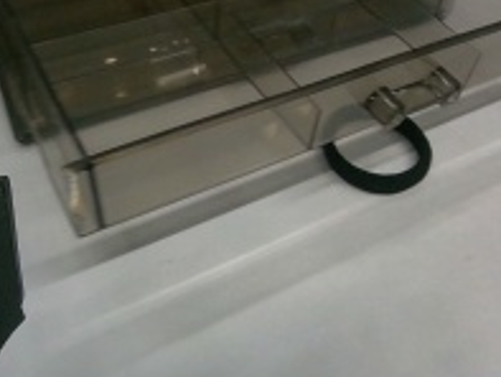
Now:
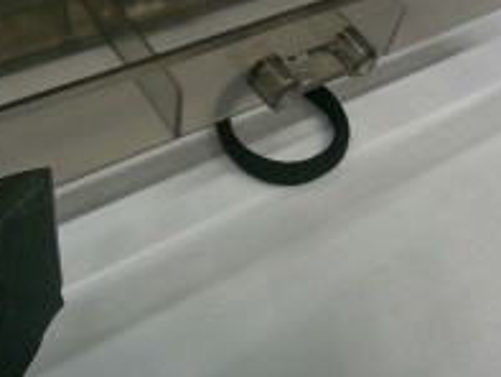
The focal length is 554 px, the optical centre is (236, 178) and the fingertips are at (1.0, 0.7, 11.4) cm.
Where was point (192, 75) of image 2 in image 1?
[325, 102]
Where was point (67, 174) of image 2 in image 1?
[221, 178]
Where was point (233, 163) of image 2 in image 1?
[338, 176]
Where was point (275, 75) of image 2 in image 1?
[387, 101]
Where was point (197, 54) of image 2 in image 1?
[328, 87]
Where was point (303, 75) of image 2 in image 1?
[406, 102]
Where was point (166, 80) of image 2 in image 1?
[309, 104]
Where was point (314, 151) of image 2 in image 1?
[404, 168]
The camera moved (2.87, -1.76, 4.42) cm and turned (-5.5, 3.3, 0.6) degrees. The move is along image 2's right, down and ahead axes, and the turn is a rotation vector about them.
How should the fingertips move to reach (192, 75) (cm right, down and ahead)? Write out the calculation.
Same point in image 1: (325, 102)
Lens distortion: small
With the camera's turn undone = (325, 102) rotated by (5.5, -3.3, -0.6) degrees = (293, 47)
Disparity in x = 293 − 192 = 101 px
Pixels from centre = 293 − 236 = 57 px
Depth = (focal length × move right − pixels from centre × move ahead) / disparity = (554 × 2.87 − 57 × 4.42) / 101 = (1589.98 − 251.94) / 101 = 1338.04 / 101 = 13.2 cm
Right of the camera = (x − centre x) × depth / focal length = (192 − 236) × 13.2 / 554 = -1.0 cm
Down from the camera = (y − centre y) × depth / focal length = (75 − 178) × 13.2 / 554 = -2.5 cm
Offset = (right, down, depth) − fingertips = (-1.0, -2.5, 13.2) − (1.0, 0.7, 11.4) = (-2.0, -3.2, 1.8) cm
Would the fingertips close on that exact spot? no
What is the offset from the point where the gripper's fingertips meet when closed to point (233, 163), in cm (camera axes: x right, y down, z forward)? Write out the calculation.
Same point in image 1: (338, 176)
Lens distortion: small
With the camera's turn undone = (338, 176) rotated by (5.5, -3.3, -0.6) degrees = (305, 122)
Disparity in x = 305 − 233 = 72 px
Pixels from centre = 305 − 236 = 69 px
Depth = (focal length × move right − pixels from centre × move ahead) / disparity = (554 × 2.87 − 69 × 4.42) / 72 = (1589.98 − 304.98) / 72 = 1285 / 72 = 17.8 cm
Right of the camera = (x − centre x) × depth / focal length = (233 − 236) × 17.8 / 554 = -0.1 cm
Down from the camera = (y − centre y) × depth / focal length = (163 − 178) × 17.8 / 554 = -0.5 cm
Offset = (right, down, depth) − fingertips = (-0.1, -0.5, 17.8) − (1.0, 0.7, 11.4) = (-1.1, -1.2, 6.4) cm
Would the fingertips close on that exact spot? no
